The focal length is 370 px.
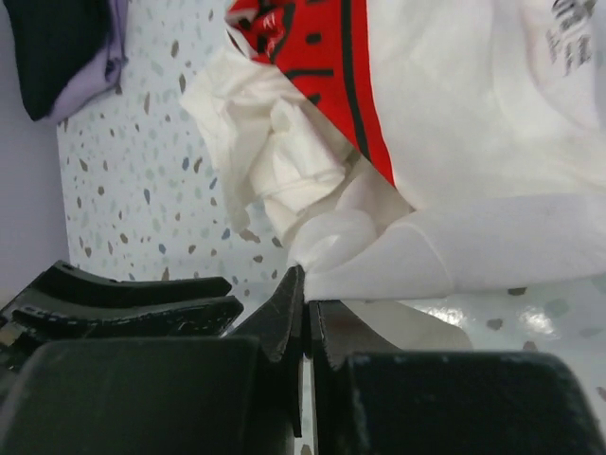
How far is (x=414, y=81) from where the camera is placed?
0.588ft

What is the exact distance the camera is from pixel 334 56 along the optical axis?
20.4 centimetres

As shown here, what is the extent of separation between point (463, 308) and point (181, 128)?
0.35 meters

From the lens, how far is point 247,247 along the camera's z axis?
0.38 meters

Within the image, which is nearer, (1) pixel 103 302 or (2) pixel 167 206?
(1) pixel 103 302

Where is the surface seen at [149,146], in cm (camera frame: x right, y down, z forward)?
(-20.5, -11.0, 47.1)

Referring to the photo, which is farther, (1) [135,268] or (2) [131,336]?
(1) [135,268]

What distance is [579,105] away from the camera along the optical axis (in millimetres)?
149

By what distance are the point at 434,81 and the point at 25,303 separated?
227mm

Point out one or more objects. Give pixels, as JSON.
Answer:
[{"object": "cream-white t-shirt", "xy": [474, 142]}]

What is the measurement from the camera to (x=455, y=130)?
6.84 inches

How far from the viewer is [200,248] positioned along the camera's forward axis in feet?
1.39

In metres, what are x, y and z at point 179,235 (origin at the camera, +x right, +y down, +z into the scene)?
(-0.157, 0.003, 0.445)

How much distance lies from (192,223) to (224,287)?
0.17 metres

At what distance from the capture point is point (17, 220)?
593 millimetres

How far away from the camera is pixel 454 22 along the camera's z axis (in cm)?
16.5

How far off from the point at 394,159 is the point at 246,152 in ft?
0.39

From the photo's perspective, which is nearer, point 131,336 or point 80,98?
point 131,336
